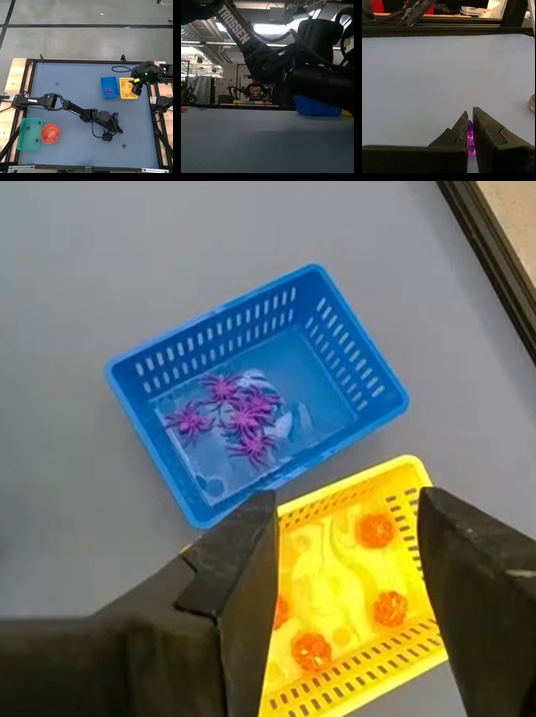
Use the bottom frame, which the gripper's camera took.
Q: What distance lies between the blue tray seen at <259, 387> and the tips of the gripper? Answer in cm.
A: around 26.2 cm
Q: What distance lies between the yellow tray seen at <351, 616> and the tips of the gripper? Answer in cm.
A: around 24.7 cm
